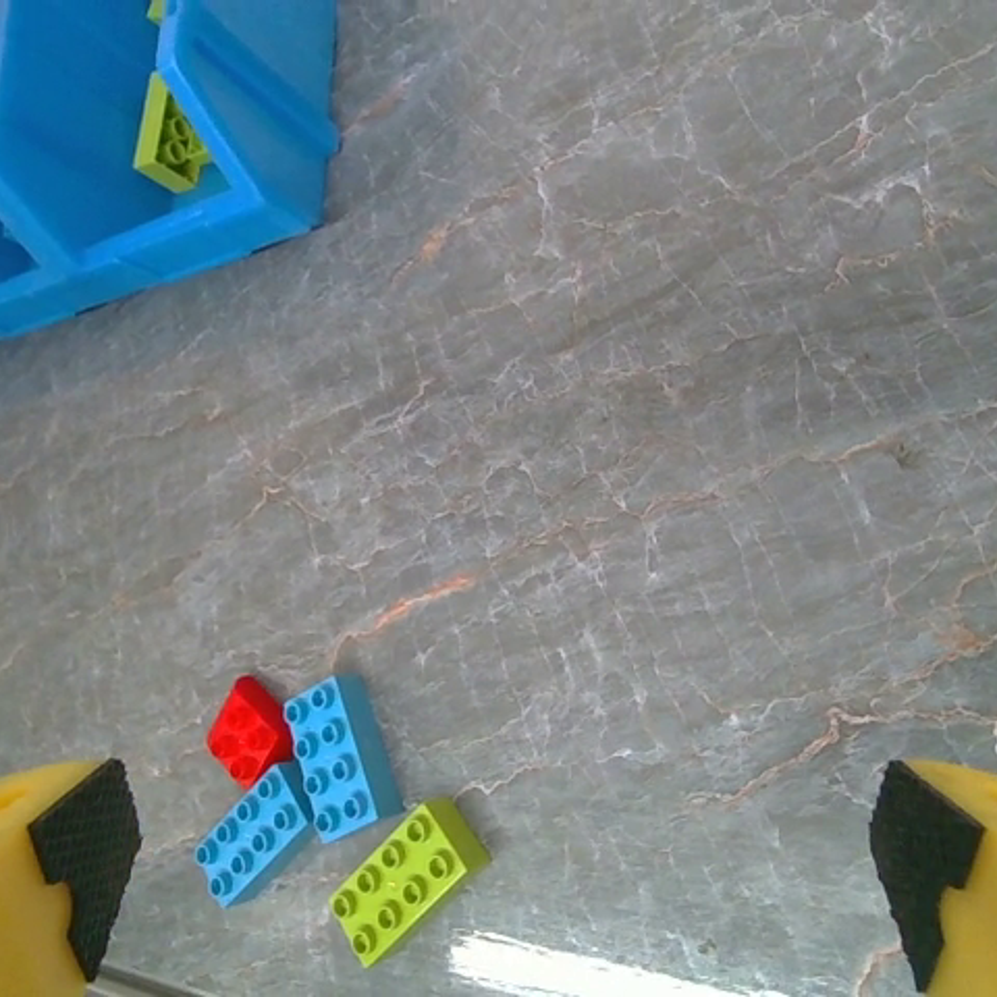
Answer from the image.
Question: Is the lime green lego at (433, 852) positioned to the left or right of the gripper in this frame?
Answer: left

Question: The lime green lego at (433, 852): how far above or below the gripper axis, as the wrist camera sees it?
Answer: down: 19 cm

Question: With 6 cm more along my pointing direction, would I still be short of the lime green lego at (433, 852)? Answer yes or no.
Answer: yes

